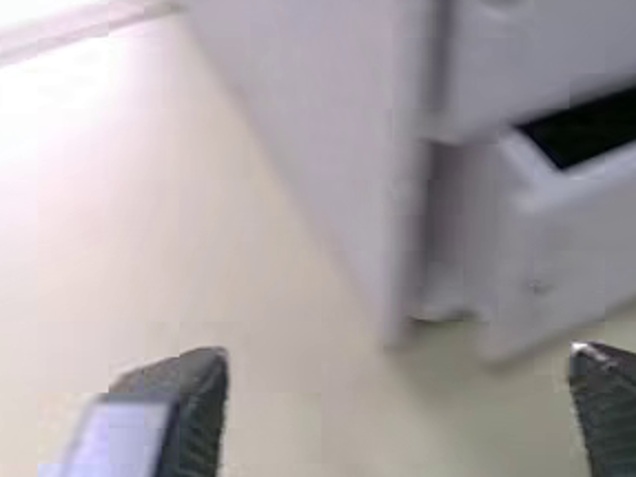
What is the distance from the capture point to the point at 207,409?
0.080 metres

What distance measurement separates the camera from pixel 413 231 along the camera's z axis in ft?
0.533

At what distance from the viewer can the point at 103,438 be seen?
69 millimetres

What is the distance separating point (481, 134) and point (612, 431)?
0.215 feet

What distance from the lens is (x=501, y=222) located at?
0.501ft

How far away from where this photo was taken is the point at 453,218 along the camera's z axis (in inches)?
6.56

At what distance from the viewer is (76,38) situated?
10.72 inches

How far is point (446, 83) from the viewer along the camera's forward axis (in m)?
0.132

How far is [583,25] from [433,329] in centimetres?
8.2

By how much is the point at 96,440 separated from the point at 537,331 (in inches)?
4.88

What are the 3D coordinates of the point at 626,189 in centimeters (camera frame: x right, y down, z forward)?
(5.4, -0.8, 15.3)

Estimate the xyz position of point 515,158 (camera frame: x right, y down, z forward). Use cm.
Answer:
(3.2, -1.3, 14.5)

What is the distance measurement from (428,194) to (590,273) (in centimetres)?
3.5

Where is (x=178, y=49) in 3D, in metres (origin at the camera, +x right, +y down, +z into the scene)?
(-0.042, -0.056, 0.266)

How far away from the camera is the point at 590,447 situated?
95 mm

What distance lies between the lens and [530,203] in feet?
0.476
